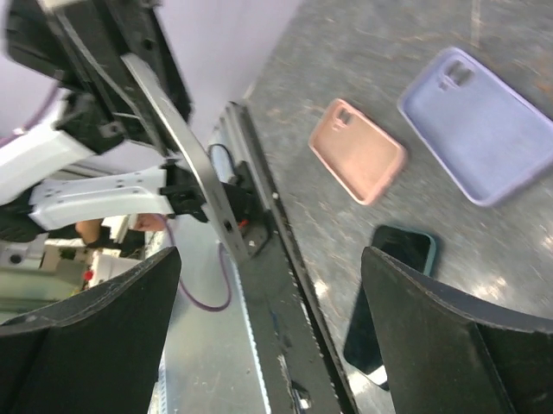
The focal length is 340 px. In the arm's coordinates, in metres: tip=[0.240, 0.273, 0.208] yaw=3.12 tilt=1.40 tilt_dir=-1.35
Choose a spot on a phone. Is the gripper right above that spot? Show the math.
Phone: at (409, 246)
Spot straight below the gripper: (480, 295)
Gap right in the image ≈ -0.046 m
Gap up in the image ≈ 0.050 m
Image right, in the arm's axes = (cos(yaw), sin(yaw)) = (cos(3.12), sin(3.12)) = (-1.000, 0.022)
Image up, in the arm's axes = (-sin(yaw), cos(yaw)) = (-0.022, -1.000)
Move = gap right × image right + gap up × image up = -0.046 × (-1.000, 0.022) + 0.050 × (-0.022, -1.000) = (0.045, -0.051) m
Goal = tip + move = (0.240, 0.273) + (0.045, -0.051) = (0.285, 0.222) m
Distance to move = √(0.045² + (-0.051)²) = 0.068 m
Lined up (within 0.02 m)? 0.068 ≥ 0.02, so no
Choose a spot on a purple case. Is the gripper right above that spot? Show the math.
Purple case: at (485, 133)
Spot straight below the gripper: (480, 295)
Gap right in the image ≈ 0.036 m
Gap up in the image ≈ 0.131 m
Image right, in the arm's axes = (cos(yaw), sin(yaw)) = (cos(3.12), sin(3.12)) = (-1.000, 0.022)
Image up, in the arm's axes = (-sin(yaw), cos(yaw)) = (-0.022, -1.000)
Move = gap right × image right + gap up × image up = 0.036 × (-1.000, 0.022) + 0.131 × (-0.022, -1.000) = (-0.039, -0.130) m
Goal = tip + move = (0.240, 0.273) + (-0.039, -0.130) = (0.201, 0.143) m
Distance to move = √((-0.039)² + (-0.130)²) = 0.136 m
Lined up (within 0.02 m)? 0.136 ≥ 0.02, so no
